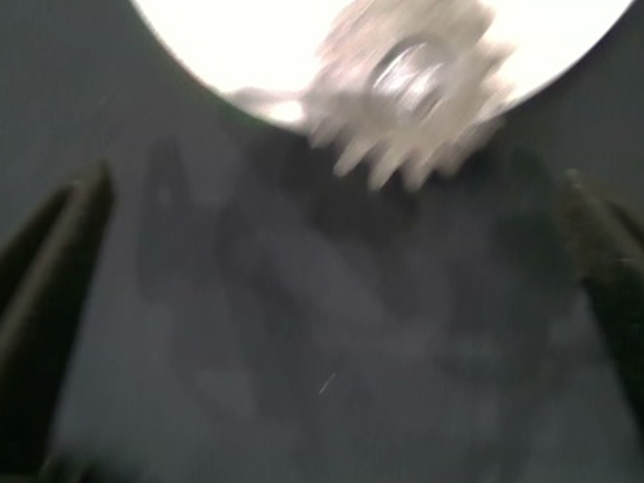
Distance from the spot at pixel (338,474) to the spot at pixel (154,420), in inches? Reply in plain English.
Measured point to point, the spot at pixel (154,420) and the spot at pixel (338,474) are 2.4 in apart.
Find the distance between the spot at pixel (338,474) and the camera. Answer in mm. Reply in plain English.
Seen from the camera, the spot at pixel (338,474) lies at a depth of 201 mm.
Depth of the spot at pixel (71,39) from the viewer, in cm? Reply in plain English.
From where the picture was taken, the spot at pixel (71,39) is about 15.7 cm away.
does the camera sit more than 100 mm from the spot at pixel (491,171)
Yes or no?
Yes
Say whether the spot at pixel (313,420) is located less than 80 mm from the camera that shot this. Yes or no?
No
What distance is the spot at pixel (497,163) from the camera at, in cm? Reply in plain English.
Seen from the camera, the spot at pixel (497,163) lies at a depth of 17.2 cm.
